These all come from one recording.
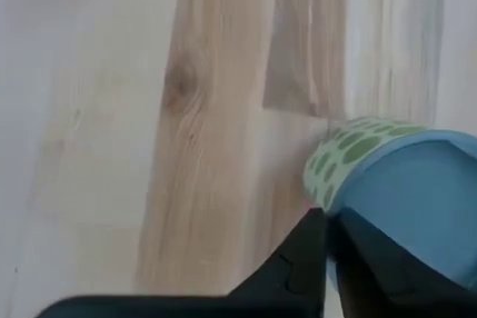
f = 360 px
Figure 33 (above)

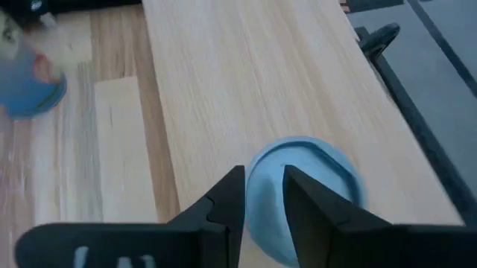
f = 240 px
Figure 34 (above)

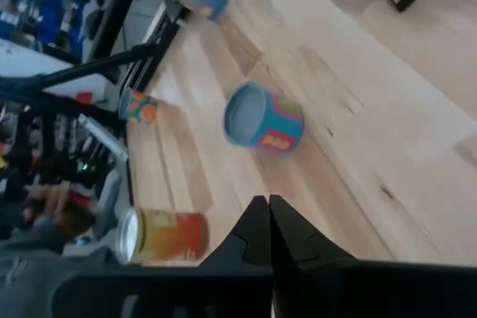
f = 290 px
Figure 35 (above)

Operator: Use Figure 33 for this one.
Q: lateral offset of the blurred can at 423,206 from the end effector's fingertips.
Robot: Right 33 mm
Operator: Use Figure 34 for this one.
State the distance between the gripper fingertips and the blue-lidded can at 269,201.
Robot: 30 mm
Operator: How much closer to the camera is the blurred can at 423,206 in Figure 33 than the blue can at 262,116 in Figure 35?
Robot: 147 mm
